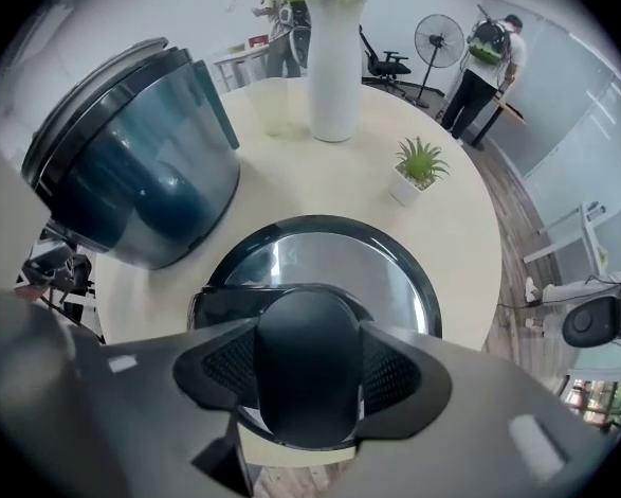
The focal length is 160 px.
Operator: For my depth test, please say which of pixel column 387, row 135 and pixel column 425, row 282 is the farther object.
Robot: pixel column 387, row 135
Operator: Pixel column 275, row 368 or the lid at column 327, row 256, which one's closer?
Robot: pixel column 275, row 368
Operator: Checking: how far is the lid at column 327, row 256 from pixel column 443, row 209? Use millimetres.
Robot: 221
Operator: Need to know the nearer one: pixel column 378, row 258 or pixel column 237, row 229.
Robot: pixel column 378, row 258
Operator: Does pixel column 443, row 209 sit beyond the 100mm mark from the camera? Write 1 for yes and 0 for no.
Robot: 1
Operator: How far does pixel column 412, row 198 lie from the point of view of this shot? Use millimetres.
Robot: 195
